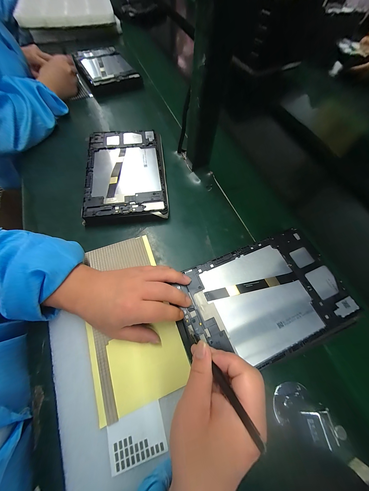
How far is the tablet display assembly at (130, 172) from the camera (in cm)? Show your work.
Endpoints: (123, 132), (123, 217)
Real size: about 18.5 cm
Size in the image = 217 - 132 = 85 px
Focal length: about 170 px
Depth = focal length * real size / size in the image = 170 * 18.5 / 85 = 37.0 cm
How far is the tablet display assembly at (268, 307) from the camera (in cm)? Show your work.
Endpoints: (183, 344), (341, 281)
Real size: about 24.6 cm
Size in the image = sqrt((341 - 183)^2 + (344 - 281)^2) = 170 px
Depth = focal length * real size / size in the image = 170 * 24.6 / 170 = 24.6 cm
